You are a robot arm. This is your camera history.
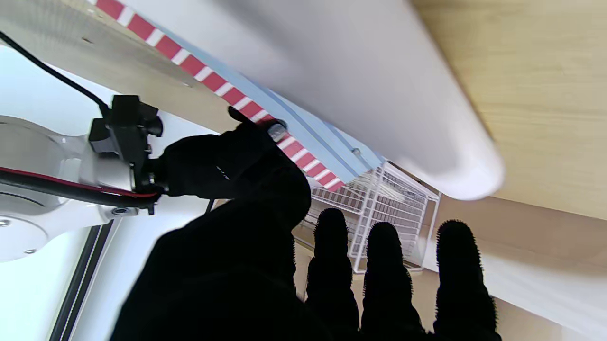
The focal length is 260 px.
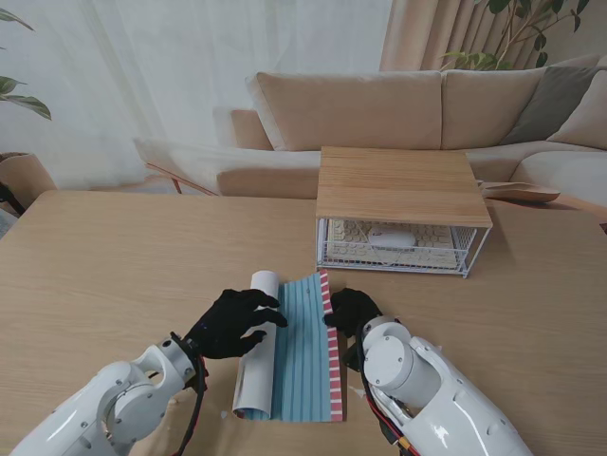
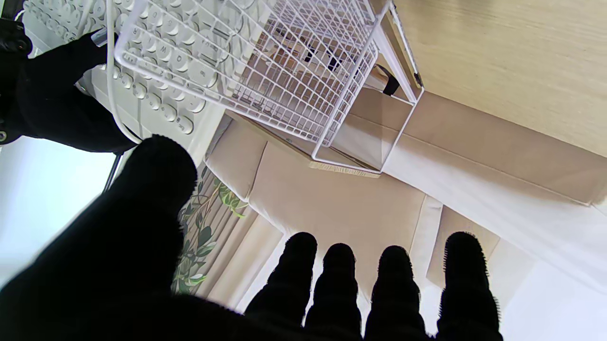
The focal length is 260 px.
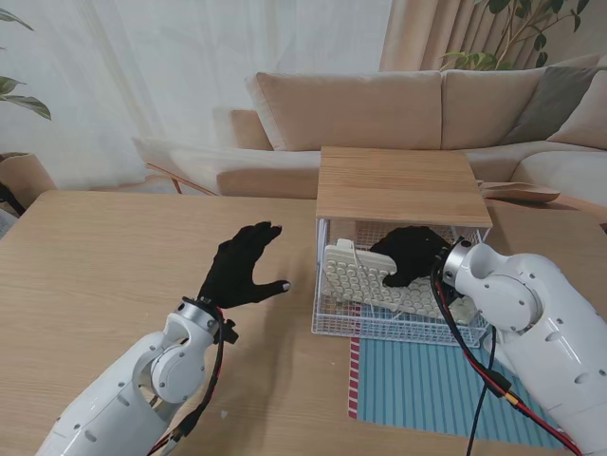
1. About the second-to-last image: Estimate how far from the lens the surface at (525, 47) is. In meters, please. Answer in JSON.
{"value_m": 0.217}
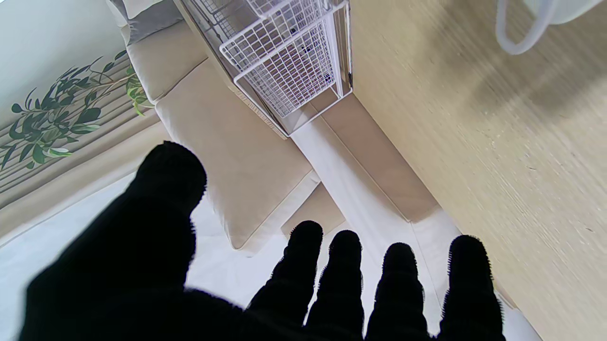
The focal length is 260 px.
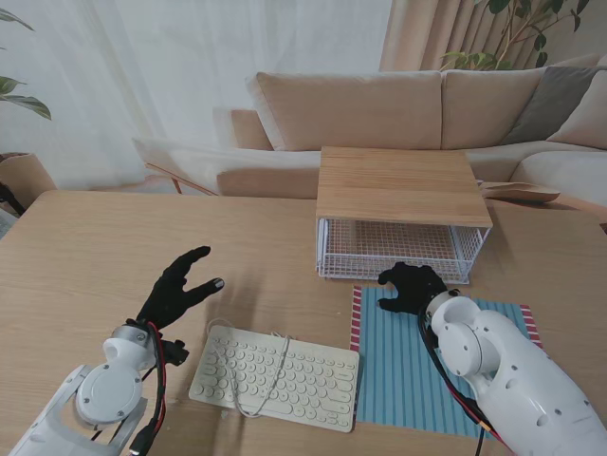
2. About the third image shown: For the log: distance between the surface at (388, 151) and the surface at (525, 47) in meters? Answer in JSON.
{"value_m": 0.282}
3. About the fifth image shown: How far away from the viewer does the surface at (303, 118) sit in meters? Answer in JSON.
{"value_m": 0.577}
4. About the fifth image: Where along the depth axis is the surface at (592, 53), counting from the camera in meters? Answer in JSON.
{"value_m": 0.113}
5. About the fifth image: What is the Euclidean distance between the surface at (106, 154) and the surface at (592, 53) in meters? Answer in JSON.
{"value_m": 0.755}
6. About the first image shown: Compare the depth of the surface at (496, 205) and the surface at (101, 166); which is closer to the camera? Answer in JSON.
{"value": "surface at (101, 166)"}
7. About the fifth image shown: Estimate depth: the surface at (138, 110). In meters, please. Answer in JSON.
{"value_m": 0.603}
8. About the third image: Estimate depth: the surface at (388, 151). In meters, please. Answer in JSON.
{"value_m": 0.488}
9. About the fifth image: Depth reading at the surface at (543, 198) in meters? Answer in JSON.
{"value_m": 0.194}
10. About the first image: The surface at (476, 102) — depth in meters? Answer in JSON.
{"value_m": 0.165}
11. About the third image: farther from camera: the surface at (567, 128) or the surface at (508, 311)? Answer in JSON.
{"value": "surface at (508, 311)"}
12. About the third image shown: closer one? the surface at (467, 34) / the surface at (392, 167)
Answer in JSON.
{"value": "surface at (467, 34)"}
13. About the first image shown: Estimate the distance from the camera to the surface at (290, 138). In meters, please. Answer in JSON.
{"value_m": 0.260}
